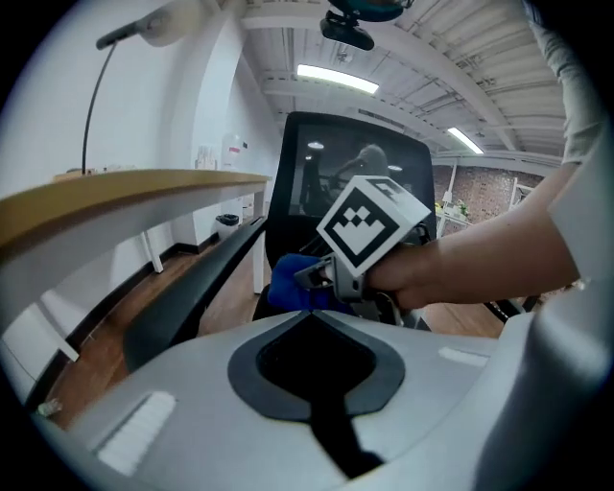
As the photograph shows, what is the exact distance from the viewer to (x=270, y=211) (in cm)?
33.0

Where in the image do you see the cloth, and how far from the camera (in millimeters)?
(290, 283), 236 millimeters

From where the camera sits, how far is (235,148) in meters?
1.666

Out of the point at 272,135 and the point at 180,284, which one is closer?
the point at 180,284

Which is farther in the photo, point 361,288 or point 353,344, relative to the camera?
point 361,288

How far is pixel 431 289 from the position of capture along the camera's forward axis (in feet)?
0.327

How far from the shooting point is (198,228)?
1.182 m

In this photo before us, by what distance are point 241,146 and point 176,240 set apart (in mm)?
2074

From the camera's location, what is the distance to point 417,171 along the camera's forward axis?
14.43 inches

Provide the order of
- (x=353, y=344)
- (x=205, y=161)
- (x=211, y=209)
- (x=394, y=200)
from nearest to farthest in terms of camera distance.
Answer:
(x=353, y=344) → (x=394, y=200) → (x=205, y=161) → (x=211, y=209)

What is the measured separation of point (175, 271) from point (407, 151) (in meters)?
1.631

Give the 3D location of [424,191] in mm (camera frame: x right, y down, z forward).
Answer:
(361, -159, 365)

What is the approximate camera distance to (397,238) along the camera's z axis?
95mm

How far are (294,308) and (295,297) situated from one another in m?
0.018

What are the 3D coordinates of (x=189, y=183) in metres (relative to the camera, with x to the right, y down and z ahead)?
(-0.171, -0.085, 0.167)

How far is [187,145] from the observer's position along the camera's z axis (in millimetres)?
836

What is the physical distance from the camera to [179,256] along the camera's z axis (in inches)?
44.36

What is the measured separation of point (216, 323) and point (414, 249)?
3.157 feet
